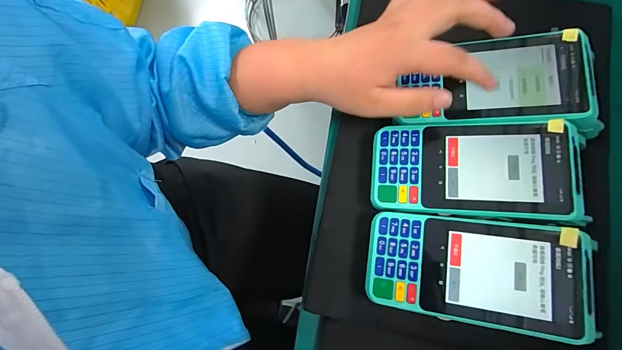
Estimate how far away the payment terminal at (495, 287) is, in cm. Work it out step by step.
Endpoints: (366, 266), (593, 288)
Actual size ≈ 17.6 cm
Size in pixels = √((593 - 366)² + (288 - 266)²) = 228 px
Focal length ≈ 320 px
Depth = focal length · actual size / size in pixels = 320 · 17.6 / 228 = 24.7 cm
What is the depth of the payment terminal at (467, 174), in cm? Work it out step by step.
Endpoints: (371, 164), (582, 174)
Actual size ≈ 17.4 cm
Size in pixels = √((582 - 371)² + (174 - 164)²) = 211 px
Depth = focal length · actual size / size in pixels = 320 · 17.4 / 211 = 26.4 cm
